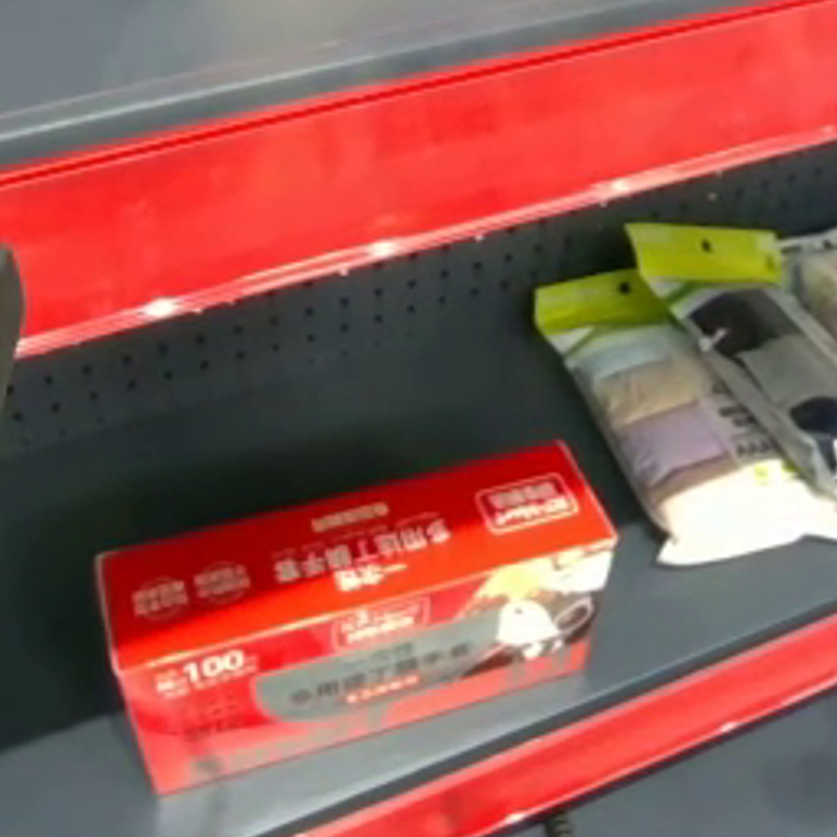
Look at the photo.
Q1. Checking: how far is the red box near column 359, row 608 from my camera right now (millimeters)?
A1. 496 millimeters

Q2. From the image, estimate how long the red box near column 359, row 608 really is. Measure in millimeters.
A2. 243 millimeters

